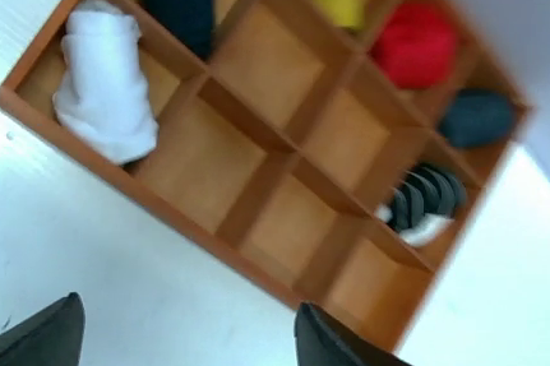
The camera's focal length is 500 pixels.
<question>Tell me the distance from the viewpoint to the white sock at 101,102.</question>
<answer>Roughly 29.2 cm.</answer>
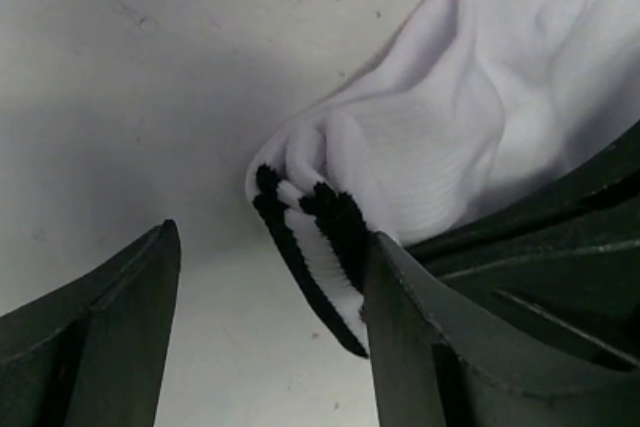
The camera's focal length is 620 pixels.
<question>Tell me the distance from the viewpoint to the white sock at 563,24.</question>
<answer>Roughly 17.7 cm.</answer>
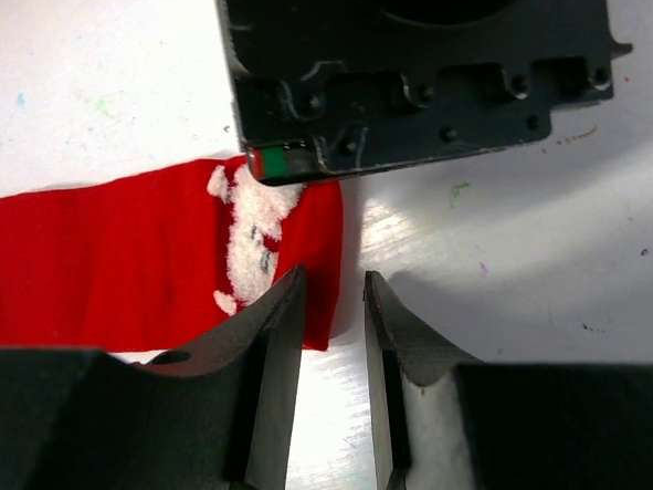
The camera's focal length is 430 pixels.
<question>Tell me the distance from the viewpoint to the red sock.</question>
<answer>Roughly 18.9 cm.</answer>
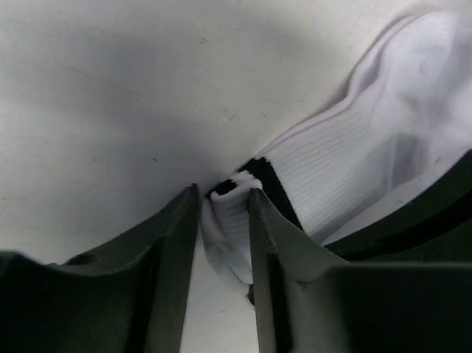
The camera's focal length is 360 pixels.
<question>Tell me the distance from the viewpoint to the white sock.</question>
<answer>Roughly 20.3 cm.</answer>
